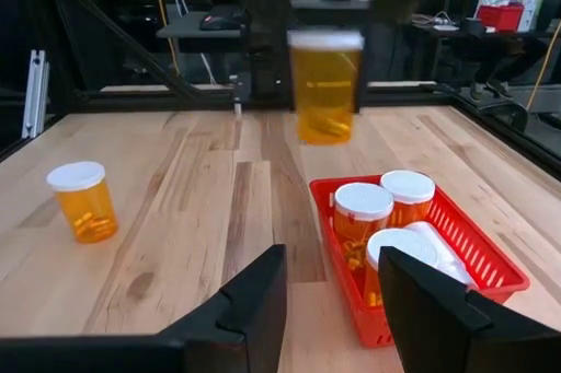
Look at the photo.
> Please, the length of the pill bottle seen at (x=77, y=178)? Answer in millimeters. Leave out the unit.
75
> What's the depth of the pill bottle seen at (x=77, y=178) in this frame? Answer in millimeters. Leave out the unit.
308
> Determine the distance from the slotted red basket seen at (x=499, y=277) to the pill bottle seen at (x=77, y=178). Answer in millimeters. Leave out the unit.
343
